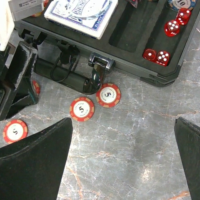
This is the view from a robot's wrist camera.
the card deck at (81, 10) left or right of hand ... Left
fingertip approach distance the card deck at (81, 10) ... 180 mm
